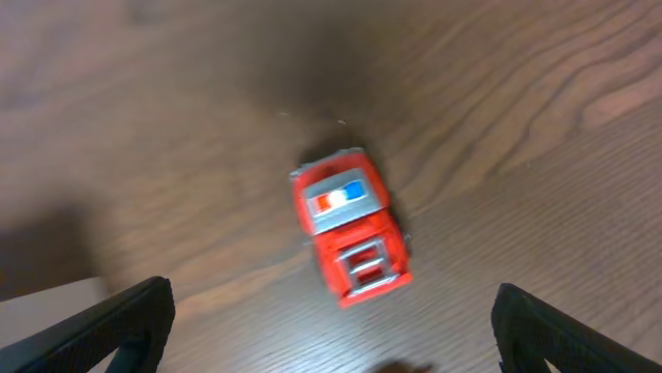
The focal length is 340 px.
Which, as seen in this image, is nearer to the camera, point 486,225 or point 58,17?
point 486,225

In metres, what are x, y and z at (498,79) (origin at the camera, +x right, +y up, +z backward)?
(0.130, 0.081, -0.256)

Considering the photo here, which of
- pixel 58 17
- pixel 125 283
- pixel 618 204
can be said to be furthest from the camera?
pixel 58 17

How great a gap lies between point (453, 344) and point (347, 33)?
25.1cm

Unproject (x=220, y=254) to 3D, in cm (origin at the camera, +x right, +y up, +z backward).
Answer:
(-8.4, -5.4, -26.3)

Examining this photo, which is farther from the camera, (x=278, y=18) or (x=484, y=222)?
(x=278, y=18)

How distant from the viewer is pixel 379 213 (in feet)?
0.639

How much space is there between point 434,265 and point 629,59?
0.695 ft

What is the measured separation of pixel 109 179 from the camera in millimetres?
275

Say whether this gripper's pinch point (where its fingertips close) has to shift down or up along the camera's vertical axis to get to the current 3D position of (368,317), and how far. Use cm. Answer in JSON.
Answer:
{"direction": "down", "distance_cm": 6.4}

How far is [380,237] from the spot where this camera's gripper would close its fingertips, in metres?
0.104

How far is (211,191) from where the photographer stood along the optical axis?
268 millimetres

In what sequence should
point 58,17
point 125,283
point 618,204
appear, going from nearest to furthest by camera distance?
1. point 618,204
2. point 125,283
3. point 58,17

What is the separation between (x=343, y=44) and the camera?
10.55 inches

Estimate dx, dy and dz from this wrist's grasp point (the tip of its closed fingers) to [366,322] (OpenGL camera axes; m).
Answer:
(0.029, -0.068, -0.155)

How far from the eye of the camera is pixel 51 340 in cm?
6.2

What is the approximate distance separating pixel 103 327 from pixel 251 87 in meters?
0.229

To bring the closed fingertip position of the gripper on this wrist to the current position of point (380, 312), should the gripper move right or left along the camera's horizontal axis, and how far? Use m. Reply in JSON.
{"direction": "right", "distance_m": 0.039}

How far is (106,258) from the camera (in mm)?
271

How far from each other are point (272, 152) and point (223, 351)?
0.519 ft

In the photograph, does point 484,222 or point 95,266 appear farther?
point 95,266

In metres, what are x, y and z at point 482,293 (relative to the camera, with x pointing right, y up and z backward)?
(0.113, -0.080, -0.245)

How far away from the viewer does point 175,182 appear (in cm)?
27.1

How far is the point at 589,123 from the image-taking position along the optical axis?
24.8 centimetres

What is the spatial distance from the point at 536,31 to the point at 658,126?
4.39 inches

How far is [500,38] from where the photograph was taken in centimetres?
25.8

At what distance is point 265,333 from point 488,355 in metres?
0.165
